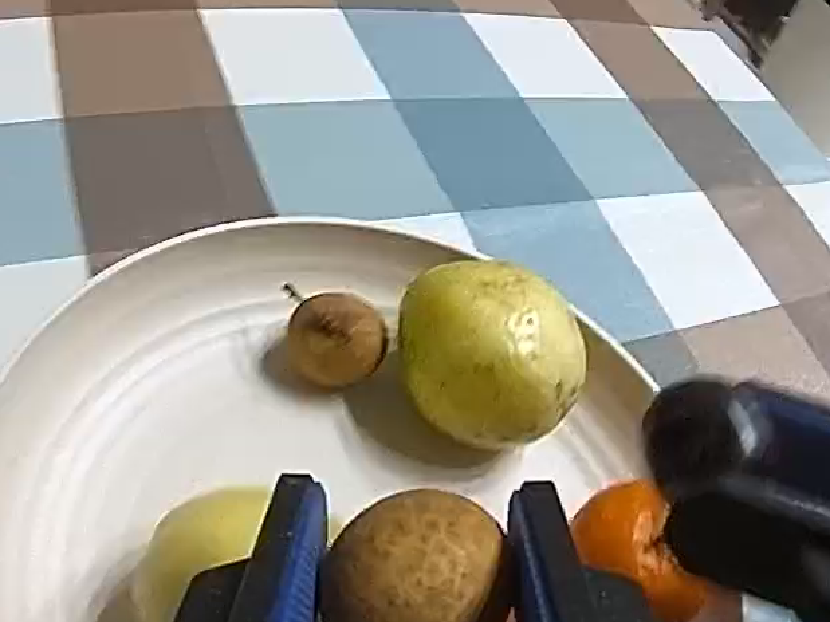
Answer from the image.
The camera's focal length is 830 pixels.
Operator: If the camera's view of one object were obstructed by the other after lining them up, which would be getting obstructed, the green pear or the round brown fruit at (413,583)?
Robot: the green pear
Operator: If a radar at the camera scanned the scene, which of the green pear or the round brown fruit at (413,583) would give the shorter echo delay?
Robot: the round brown fruit
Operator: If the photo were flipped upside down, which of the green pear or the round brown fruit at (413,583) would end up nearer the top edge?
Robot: the round brown fruit
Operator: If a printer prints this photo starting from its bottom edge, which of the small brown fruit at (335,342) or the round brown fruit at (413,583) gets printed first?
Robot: the round brown fruit
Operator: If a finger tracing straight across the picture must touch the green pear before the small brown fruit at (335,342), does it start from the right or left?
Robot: right
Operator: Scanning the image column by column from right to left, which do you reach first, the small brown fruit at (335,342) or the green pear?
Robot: the green pear
